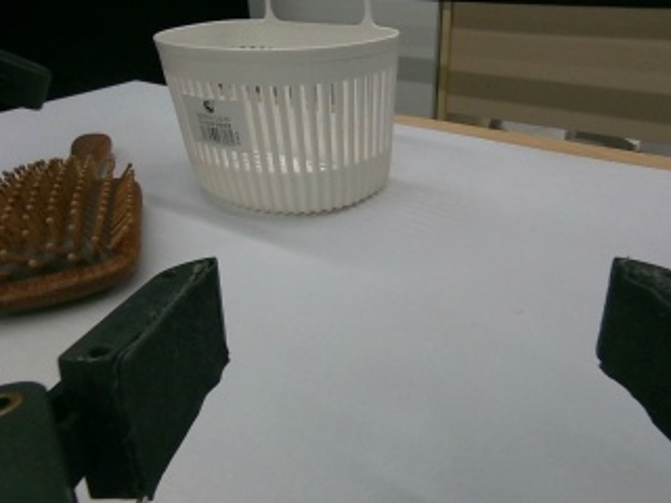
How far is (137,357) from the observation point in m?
0.067

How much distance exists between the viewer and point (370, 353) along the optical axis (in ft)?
0.620

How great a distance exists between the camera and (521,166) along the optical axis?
0.348 metres

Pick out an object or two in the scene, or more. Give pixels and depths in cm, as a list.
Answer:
- basket (284, 116): 25.5 cm
- hairbrush (40, 229): 23.2 cm

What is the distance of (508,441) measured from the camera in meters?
0.150

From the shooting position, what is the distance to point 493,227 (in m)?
0.269

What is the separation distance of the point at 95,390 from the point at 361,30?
0.307 metres

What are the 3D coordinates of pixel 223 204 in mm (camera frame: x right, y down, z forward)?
(-75, -32, 313)

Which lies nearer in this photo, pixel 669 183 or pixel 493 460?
pixel 493 460

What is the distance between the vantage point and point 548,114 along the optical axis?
131.0cm

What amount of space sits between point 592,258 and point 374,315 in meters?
0.127

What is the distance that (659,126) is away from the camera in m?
1.166

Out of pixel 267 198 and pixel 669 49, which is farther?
pixel 669 49

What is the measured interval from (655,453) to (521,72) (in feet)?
4.482

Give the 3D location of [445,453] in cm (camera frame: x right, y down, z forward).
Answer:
(3.7, 6.7, 14.8)

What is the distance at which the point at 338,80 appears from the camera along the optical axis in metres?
0.248

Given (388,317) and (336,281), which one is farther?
(336,281)

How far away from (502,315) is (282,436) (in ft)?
0.359
